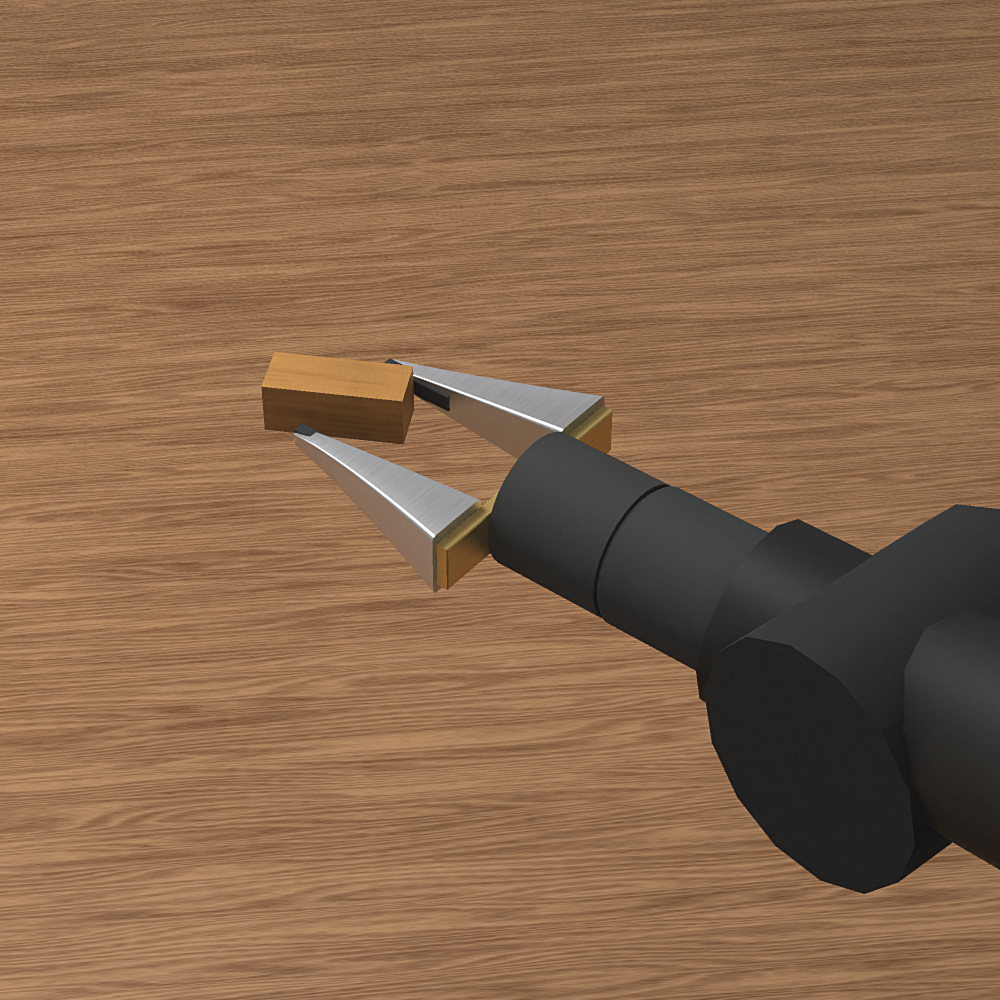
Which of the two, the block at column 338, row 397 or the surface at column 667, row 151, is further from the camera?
the surface at column 667, row 151

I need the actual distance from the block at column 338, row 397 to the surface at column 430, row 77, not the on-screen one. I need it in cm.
219 cm

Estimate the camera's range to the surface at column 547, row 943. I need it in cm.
200 cm

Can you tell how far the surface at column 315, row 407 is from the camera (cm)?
104 cm

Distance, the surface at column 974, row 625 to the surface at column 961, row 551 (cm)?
5 cm

